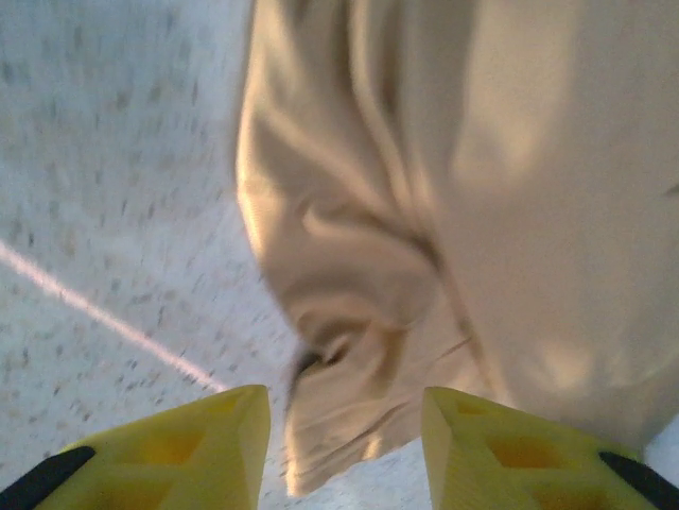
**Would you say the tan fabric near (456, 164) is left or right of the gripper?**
right

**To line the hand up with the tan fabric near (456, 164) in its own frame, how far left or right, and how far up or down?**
48 millimeters to the right, then 26 millimeters up

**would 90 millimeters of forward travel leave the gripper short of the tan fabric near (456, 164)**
yep

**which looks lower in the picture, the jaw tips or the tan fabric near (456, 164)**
the jaw tips

